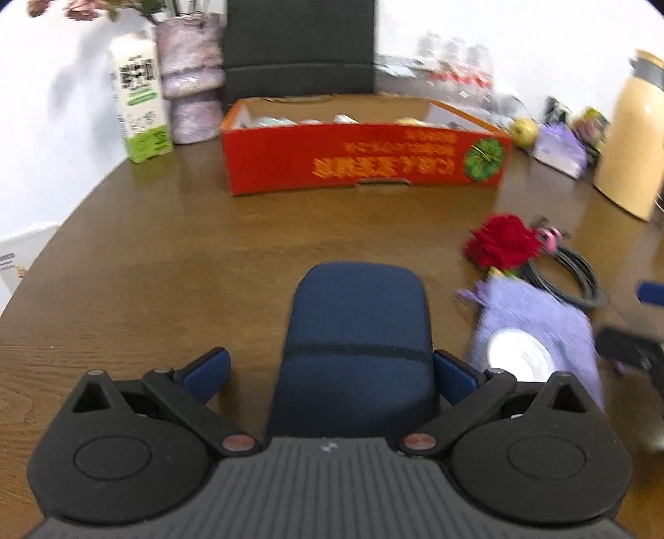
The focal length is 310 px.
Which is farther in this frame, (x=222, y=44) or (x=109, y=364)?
(x=222, y=44)

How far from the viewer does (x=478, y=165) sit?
0.315 meters

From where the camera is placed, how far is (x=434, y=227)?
259 mm

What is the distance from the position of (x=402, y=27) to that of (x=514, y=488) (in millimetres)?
718

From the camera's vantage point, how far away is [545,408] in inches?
2.56

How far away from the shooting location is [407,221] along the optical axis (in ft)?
0.869

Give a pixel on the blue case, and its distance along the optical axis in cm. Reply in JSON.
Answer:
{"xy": [357, 332], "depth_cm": 13.9}

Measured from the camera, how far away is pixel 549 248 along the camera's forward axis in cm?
22.1

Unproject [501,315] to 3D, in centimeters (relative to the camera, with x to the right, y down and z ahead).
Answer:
(10.2, 2.4, 16.3)

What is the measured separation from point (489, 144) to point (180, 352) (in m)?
0.357

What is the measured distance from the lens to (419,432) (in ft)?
0.209

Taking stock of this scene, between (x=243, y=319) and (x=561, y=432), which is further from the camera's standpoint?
(x=243, y=319)

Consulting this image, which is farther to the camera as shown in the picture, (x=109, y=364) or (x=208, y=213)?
(x=208, y=213)

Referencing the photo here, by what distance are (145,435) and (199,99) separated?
538mm

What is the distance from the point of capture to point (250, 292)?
0.642 feet

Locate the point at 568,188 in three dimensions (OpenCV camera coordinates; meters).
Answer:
(0.390, -0.144, 0.382)

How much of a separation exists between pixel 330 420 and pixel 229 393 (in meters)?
0.060

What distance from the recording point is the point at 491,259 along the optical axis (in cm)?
20.0

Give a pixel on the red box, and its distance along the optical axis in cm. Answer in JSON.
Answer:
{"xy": [361, 151], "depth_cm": 28.7}
